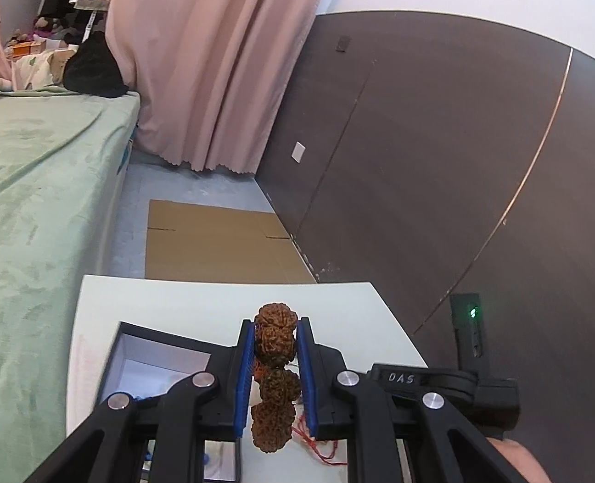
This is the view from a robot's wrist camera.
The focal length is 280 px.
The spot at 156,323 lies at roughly 0.268 metres from the camera.
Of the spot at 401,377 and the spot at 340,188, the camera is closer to the spot at 401,377.
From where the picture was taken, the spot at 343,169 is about 1.117 metres away.
